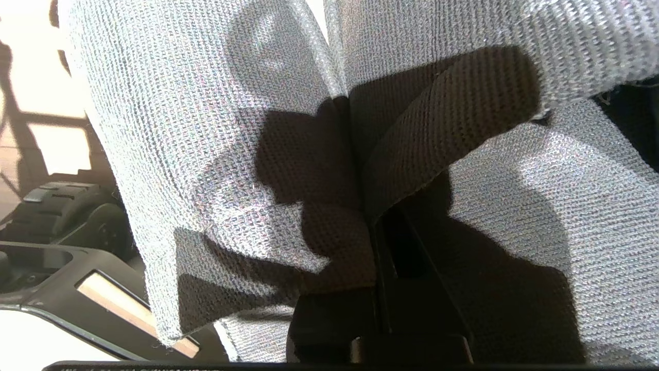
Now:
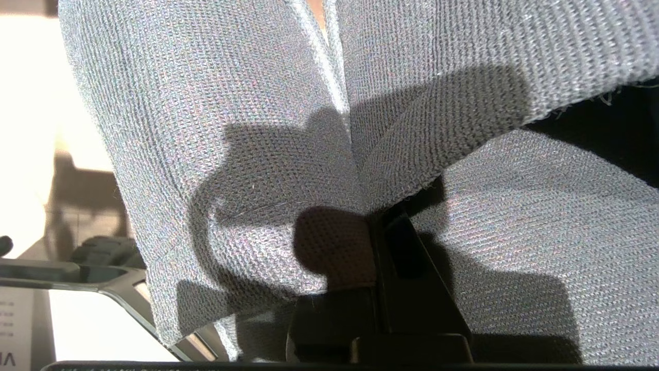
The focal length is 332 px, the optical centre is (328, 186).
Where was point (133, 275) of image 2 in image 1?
[76, 267]
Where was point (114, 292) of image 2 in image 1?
[41, 307]
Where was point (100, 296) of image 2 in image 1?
[24, 314]
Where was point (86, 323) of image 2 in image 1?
[18, 342]
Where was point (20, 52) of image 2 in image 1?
out of view
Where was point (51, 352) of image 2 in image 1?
out of view
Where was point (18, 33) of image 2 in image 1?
out of view
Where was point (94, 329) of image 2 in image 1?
[30, 347]
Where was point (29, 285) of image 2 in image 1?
out of view
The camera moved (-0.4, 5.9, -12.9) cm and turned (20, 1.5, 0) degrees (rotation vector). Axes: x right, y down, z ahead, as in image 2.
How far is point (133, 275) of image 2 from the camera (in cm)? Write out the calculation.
Same point in image 1: (76, 267)
Lens distortion: small
With the camera's turn undone = (76, 267) rotated by (-20, -1.5, 0) degrees = (17, 411)
Parallax in y = 411 - 275 = 136 px
Pixels from centre = 411 - 186 = 225 px
Depth = (focal length * move down - pixels from centre * move ahead) / parallax = (332 * 5.9 - 225 * (-12.9)) / 136 = (1958.8 - (-2902.5)) / 136 = 4861.3 / 136 = 35.7 cm
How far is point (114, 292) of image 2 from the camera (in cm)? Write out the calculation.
Same point in image 1: (41, 307)
Lens distortion: small
With the camera's turn undone = (41, 307) rotated by (-20, -1.5, 0) degrees = (-44, 471)
Parallax in y = 471 - 292 = 179 px
Pixels from centre = 471 - 186 = 285 px
Depth = (focal length * move down - pixels from centre * move ahead) / parallax = (332 * 5.9 - 285 * (-12.9)) / 179 = (1958.8 - (-3676.5)) / 179 = 5635.3 / 179 = 31.5 cm
